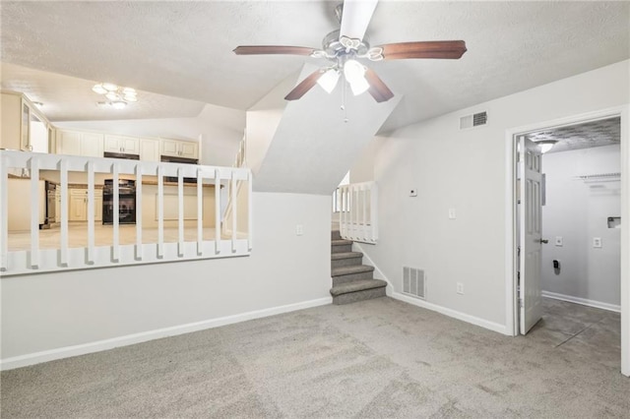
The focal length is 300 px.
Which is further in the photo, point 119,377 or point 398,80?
point 398,80

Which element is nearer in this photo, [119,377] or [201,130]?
[119,377]

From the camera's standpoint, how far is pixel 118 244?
2660mm

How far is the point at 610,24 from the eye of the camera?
1.85 meters

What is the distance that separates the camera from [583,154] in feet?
13.6

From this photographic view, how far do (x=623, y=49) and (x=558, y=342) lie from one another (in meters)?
2.46

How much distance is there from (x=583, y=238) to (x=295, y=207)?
3.99 metres

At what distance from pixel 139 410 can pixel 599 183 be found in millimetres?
5560

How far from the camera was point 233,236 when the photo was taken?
325cm

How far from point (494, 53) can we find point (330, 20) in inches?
50.3

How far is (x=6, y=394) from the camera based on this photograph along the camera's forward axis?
1954mm

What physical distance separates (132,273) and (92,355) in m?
0.71

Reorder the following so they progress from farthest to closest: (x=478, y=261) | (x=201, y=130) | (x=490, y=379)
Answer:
1. (x=201, y=130)
2. (x=478, y=261)
3. (x=490, y=379)

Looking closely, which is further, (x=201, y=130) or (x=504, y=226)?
(x=201, y=130)

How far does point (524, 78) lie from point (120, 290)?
13.2 ft

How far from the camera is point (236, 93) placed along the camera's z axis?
311 cm

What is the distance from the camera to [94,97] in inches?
195

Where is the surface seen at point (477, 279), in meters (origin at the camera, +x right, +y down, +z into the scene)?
(1.76, 0.76, 3.21)

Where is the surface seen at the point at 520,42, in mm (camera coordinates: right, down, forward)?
(1415, -1150, 2051)

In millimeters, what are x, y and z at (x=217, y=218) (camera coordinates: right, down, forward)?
(-1035, 99, 3143)

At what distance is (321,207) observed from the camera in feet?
13.0

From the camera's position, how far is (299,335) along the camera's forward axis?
2887 mm

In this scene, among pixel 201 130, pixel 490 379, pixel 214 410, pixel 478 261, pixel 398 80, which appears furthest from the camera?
pixel 201 130
